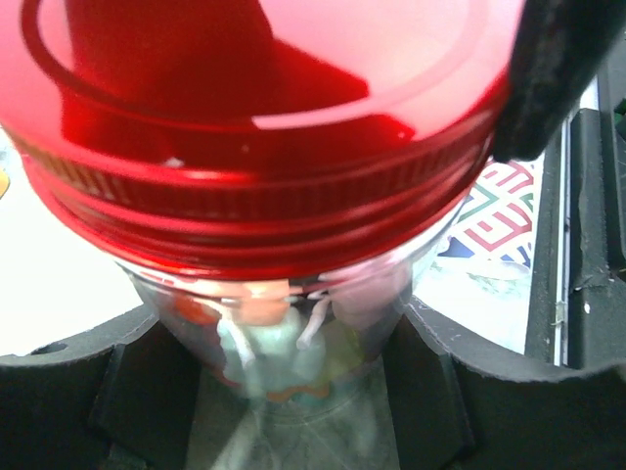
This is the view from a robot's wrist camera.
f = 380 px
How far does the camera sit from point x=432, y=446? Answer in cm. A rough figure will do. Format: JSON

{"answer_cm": 8}

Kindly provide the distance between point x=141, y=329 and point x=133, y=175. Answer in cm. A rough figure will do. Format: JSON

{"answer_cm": 6}

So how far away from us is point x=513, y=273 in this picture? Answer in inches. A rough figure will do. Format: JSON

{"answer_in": 6}

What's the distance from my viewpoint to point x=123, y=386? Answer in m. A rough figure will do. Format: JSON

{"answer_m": 0.08}

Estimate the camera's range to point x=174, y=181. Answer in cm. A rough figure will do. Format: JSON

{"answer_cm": 4}

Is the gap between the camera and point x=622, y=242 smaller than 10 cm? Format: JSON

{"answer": false}

